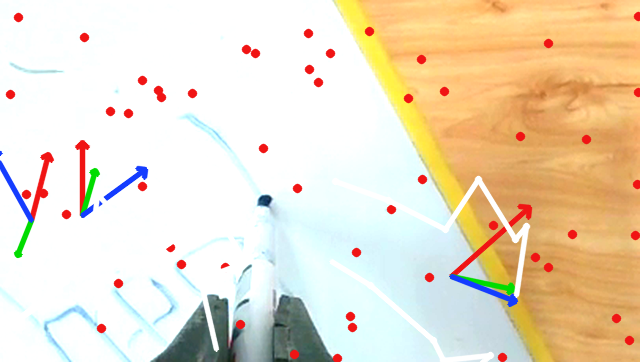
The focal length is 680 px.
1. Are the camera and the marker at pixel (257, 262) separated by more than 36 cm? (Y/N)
N.
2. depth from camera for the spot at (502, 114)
~36.5 cm.
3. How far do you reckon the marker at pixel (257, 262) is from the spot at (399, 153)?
~5.0 cm.
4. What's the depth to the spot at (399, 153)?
~17.9 cm.
